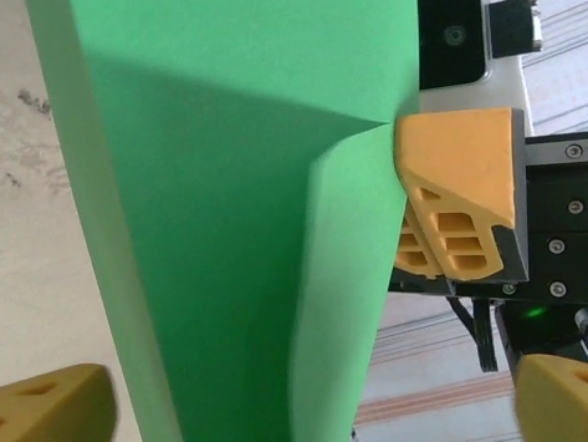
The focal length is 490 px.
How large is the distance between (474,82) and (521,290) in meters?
0.08

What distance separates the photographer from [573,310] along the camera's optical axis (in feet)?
0.83

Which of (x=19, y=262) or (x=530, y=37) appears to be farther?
(x=19, y=262)

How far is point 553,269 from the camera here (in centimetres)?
16.6

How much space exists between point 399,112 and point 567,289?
0.303ft

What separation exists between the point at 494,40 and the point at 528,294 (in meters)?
0.10

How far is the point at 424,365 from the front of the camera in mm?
713

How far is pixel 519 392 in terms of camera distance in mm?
94

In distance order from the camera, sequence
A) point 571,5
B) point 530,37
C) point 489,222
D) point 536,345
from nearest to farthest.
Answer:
point 489,222 < point 530,37 < point 536,345 < point 571,5

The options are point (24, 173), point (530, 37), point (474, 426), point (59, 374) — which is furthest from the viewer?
point (474, 426)

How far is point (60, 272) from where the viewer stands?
0.34 meters

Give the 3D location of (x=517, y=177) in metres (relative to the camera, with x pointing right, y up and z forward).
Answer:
(0.062, 0.012, 0.133)

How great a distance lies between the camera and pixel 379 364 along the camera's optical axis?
0.73 m

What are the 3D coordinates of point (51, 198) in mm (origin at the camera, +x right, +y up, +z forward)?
(-177, 16, 357)

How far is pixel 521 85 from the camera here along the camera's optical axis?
0.628ft

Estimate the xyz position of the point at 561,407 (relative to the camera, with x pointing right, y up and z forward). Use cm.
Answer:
(4.4, -3.0, 7.8)

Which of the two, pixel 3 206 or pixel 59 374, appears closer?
pixel 59 374

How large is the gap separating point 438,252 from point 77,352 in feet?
0.93

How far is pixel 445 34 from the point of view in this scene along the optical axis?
19.6cm

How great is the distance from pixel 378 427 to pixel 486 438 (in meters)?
0.16

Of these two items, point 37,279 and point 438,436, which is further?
point 438,436

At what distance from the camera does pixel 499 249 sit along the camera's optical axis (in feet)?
0.45

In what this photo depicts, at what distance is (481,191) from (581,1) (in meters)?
0.60
